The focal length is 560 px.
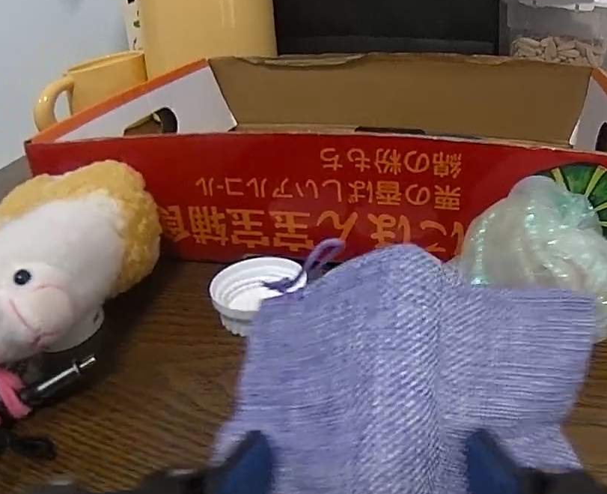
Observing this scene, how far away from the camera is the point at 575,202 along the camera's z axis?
18.1 cm

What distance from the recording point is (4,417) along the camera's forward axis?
19.1cm

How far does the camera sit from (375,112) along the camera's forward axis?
1.469ft

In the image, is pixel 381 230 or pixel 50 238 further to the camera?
pixel 381 230

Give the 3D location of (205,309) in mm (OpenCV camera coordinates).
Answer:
(-45, 28, 250)

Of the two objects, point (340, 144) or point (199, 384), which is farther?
point (340, 144)

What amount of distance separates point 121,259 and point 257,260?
2.37 inches

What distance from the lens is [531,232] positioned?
176 mm

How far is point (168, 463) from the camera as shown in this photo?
6.77 inches

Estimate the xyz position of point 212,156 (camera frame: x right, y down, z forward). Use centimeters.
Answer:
(-4.2, -4.2, 25.0)

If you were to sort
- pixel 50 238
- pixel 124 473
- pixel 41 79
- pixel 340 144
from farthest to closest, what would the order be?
pixel 41 79, pixel 340 144, pixel 50 238, pixel 124 473

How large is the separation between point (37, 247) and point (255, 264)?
0.314 ft

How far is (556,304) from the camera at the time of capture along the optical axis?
0.15 meters

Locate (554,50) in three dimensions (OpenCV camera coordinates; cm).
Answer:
(24.6, -20.6, 49.8)

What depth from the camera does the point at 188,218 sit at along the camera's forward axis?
0.27m

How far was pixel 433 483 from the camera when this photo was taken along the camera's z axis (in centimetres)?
11.3

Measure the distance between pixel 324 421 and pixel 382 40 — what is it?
1.758 feet

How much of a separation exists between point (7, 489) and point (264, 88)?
38.2cm

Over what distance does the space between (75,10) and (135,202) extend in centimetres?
79.9

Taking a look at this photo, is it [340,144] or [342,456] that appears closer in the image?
[342,456]

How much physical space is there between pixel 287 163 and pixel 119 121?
0.591 ft

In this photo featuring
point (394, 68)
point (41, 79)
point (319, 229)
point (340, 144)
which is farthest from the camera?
point (41, 79)

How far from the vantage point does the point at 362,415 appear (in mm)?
121
